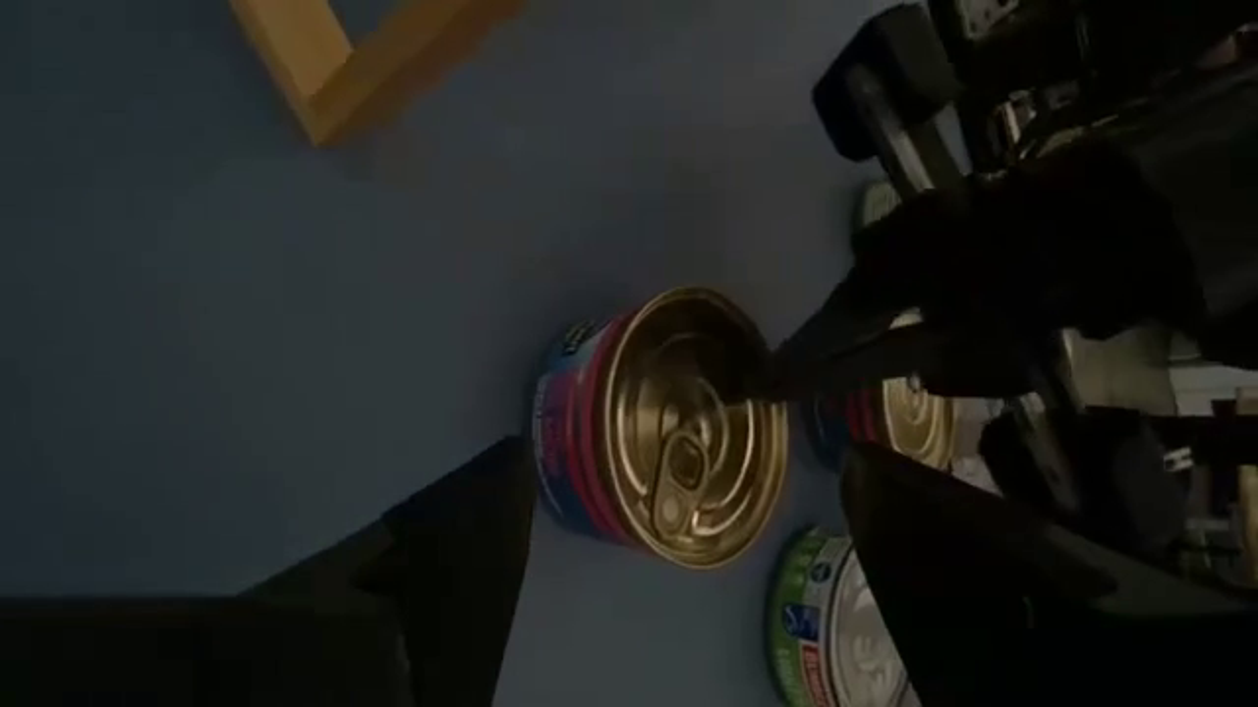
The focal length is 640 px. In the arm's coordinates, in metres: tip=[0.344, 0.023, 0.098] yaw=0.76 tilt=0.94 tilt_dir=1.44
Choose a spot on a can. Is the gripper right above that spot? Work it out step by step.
Can: at (657, 442)
Spot straight below the gripper: (399, 474)
Error right in the picture ≈ 0.061 m
Error up in the picture ≈ 0.010 m
Picture right, in the arm's axes = (cos(yaw), sin(yaw)) = (cos(0.76), sin(0.76)) = (0.725, 0.689)
Picture up, in the arm's axes = (-sin(yaw), cos(yaw)) = (-0.689, 0.725)
Move = error right × picture right + error up × picture up = 0.061 × (0.725, 0.689) + 0.010 × (-0.689, 0.725) = (0.037, 0.049) m
New position = tip + move = (0.344, 0.023) + (0.037, 0.049) = (0.381, 0.072) m
Distance to move = √(0.037² + 0.049²) = 0.061 m
Lined up (within 0.02 m)? 0.061 ≥ 0.02, so no
